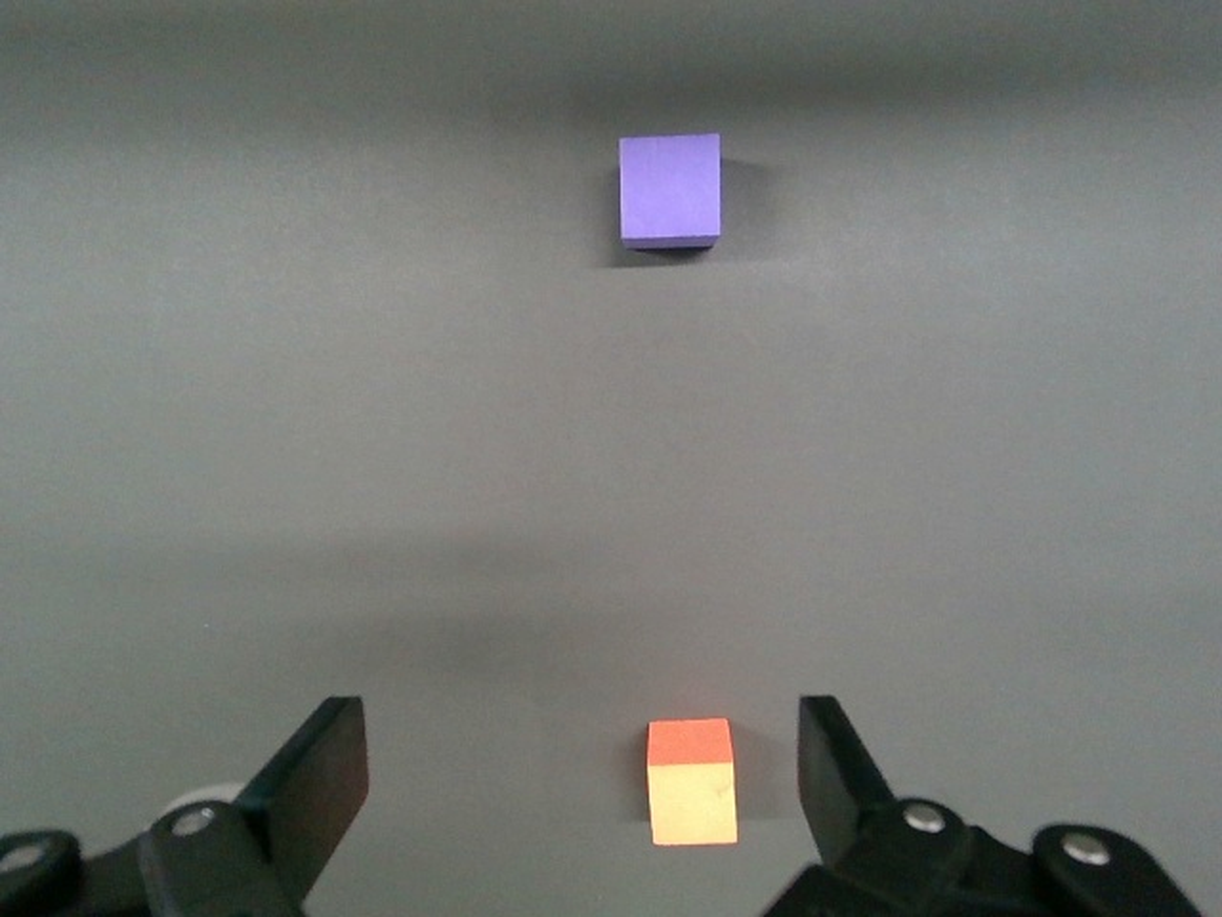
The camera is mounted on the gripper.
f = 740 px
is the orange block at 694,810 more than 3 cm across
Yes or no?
Yes.

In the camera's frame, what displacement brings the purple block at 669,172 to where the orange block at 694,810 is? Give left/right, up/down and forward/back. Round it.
2 cm to the right; 42 cm down; 6 cm forward.

